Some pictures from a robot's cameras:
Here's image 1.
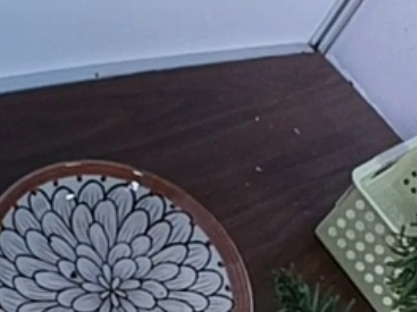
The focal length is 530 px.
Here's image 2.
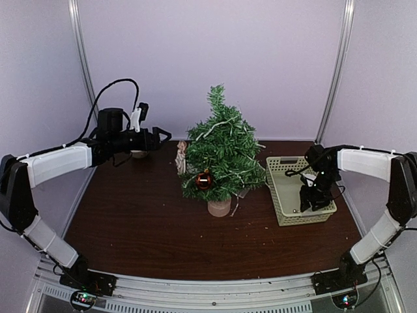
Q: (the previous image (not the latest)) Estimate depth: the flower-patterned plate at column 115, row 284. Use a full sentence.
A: In camera coordinates, the flower-patterned plate at column 115, row 284 has a depth of 38 cm.
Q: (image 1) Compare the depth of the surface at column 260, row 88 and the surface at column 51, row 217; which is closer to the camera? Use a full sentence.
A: Of the surface at column 260, row 88 and the surface at column 51, row 217, the lower depth value goes to the surface at column 51, row 217.
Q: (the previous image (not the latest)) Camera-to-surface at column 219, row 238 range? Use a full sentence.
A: The camera is separated from the surface at column 219, row 238 by 43 cm.
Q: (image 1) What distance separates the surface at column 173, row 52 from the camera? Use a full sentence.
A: The surface at column 173, row 52 lies at roughly 68 cm from the camera.
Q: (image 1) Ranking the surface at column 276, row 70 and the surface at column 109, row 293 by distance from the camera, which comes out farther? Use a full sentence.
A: Comparing the surface at column 109, row 293 and the surface at column 276, row 70, the more distant object is the surface at column 276, row 70.
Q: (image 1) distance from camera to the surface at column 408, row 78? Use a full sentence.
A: The camera sees the surface at column 408, row 78 at a depth of 83 cm.
